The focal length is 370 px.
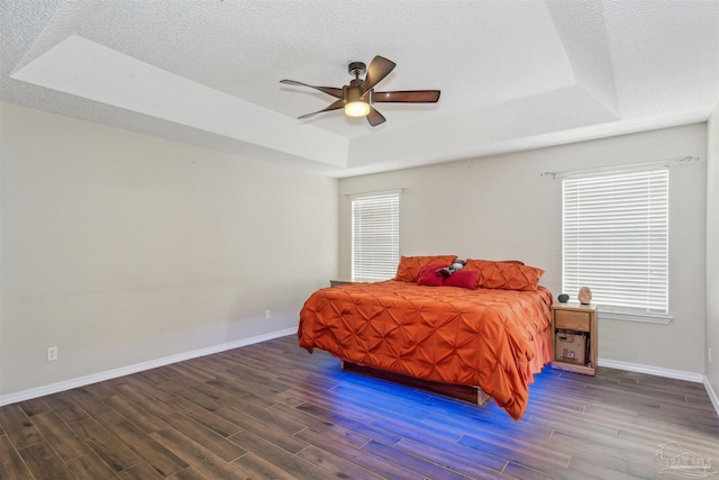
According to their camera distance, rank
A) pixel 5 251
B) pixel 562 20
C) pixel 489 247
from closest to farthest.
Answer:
pixel 562 20
pixel 5 251
pixel 489 247

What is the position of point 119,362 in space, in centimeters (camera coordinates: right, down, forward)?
(-237, 121, 362)

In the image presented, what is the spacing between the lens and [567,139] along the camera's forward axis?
3934 mm

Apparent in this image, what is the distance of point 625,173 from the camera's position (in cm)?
375

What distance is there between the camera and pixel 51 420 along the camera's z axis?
8.74ft

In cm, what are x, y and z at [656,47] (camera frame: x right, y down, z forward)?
(179, -116, 220)

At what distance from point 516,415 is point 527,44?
2630 millimetres

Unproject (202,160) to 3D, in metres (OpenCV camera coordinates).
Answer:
(-1.86, -0.95, 4.35)

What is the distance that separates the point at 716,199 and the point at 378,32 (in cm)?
290

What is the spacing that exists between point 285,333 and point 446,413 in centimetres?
304

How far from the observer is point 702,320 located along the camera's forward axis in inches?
133

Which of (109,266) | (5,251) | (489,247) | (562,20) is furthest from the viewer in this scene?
(489,247)

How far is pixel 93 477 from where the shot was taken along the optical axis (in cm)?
202

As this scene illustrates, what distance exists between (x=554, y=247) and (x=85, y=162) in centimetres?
492

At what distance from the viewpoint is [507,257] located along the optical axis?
4.50 m

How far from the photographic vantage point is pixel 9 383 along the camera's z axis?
2977mm

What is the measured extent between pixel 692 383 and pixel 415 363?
8.59ft

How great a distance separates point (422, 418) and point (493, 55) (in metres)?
2.82

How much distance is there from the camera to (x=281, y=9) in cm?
231

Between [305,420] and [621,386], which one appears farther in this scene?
[621,386]

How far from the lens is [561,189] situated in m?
4.14

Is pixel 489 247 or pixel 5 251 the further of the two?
pixel 489 247

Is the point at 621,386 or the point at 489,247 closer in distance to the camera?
the point at 621,386
